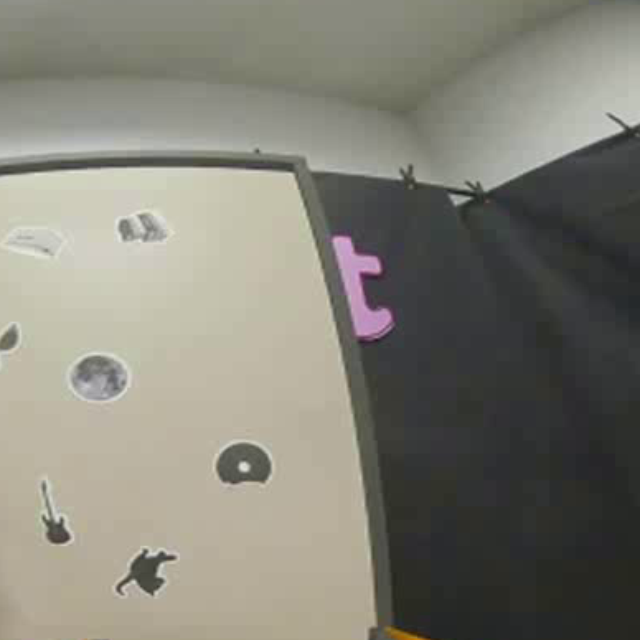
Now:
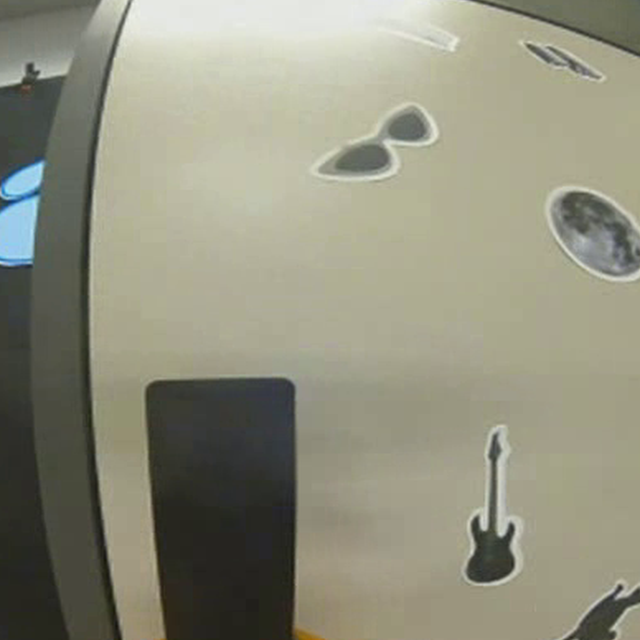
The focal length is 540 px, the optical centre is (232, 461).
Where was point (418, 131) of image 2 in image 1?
[13, 341]
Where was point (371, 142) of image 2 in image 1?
out of view
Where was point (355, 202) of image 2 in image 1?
out of view
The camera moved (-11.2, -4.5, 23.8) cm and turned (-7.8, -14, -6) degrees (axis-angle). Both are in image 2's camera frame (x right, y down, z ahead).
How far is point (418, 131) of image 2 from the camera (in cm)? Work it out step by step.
In image 1: (13, 341)
Lens distortion: too large to triangulate
Estimated depth ≈ 12.7 cm
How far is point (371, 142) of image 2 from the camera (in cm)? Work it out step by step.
In image 1: out of view, so can't triangulate
Estimated depth ≈ 12.8 cm
